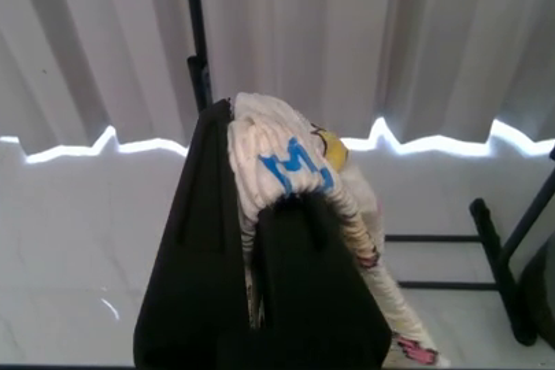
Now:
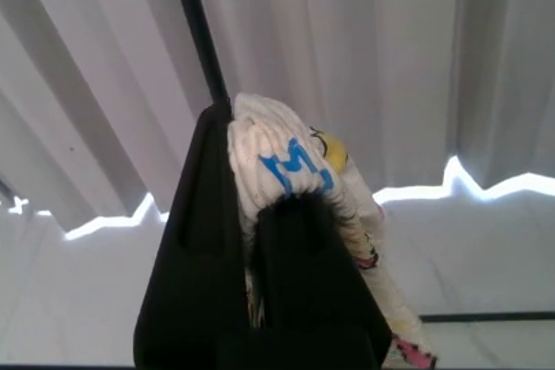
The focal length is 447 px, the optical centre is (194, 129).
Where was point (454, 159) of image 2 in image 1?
[380, 117]
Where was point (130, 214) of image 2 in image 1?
[91, 144]
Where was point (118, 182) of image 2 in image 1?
[84, 110]
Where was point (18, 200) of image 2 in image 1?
out of view
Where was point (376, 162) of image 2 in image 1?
[316, 113]
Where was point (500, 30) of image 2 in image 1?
[425, 0]
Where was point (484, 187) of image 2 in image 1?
[401, 142]
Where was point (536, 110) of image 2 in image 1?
[448, 76]
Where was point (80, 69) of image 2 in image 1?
out of view
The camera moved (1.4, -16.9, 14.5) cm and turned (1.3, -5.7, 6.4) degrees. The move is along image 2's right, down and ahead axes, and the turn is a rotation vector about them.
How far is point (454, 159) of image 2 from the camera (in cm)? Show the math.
In image 1: (380, 117)
Lens distortion: small
Without the rotation = (380, 117) rotated by (-1.3, 5.7, -6.4) degrees = (432, 103)
Disparity in y = 103 - 159 = -56 px
Pixels from centre = 103 - 129 = -26 px
Depth = (focal length * move down - pixels from centre * move ahead) / disparity = (447 * (-16.9) - (-26) * 14.5) / (-56) = (-7554.3 - (-377)) / (-56) = -7177.3 / (-56) = 128.2 cm
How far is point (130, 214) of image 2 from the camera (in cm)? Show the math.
In image 1: (91, 144)
Lens distortion: small
Without the rotation = (91, 144) rotated by (-1.3, 5.7, -6.4) degrees = (140, 163)
Disparity in y = 163 - 214 = -51 px
Pixels from centre = 163 - 129 = 34 px
Depth = (focal length * move down - pixels from centre * move ahead) / disparity = (447 * (-16.9) - 34 * 14.5) / (-51) = (-7554.3 - 493) / (-51) = -8047.3 / (-51) = 157.8 cm
